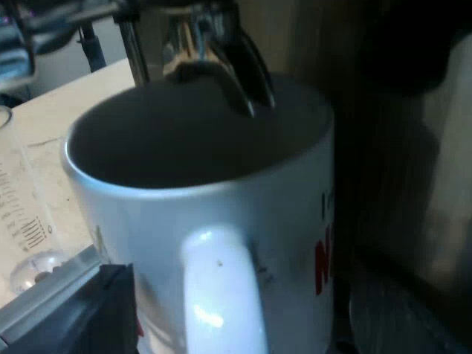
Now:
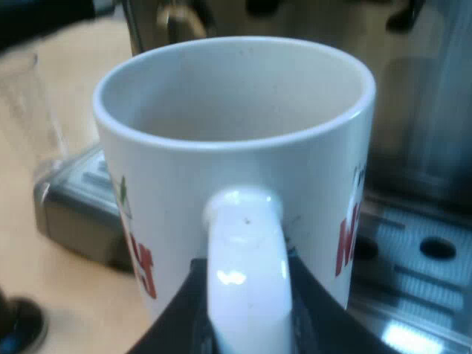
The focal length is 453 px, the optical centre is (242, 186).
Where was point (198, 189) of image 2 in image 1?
moved
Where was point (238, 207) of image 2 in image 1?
moved
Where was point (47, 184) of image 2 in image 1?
out of view
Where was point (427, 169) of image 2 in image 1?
out of view
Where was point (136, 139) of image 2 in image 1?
moved
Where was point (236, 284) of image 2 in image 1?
moved
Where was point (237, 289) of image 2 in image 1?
moved
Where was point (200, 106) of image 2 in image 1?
out of view
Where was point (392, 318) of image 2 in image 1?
out of view
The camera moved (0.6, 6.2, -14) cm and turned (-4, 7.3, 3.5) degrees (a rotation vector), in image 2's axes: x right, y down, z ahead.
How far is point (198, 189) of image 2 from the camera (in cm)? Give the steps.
In image 1: it moved, so can't triangulate
Estimated depth ≈ 12.1 cm
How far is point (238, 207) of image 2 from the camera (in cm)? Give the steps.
In image 1: it moved, so can't triangulate
Estimated depth ≈ 11.1 cm
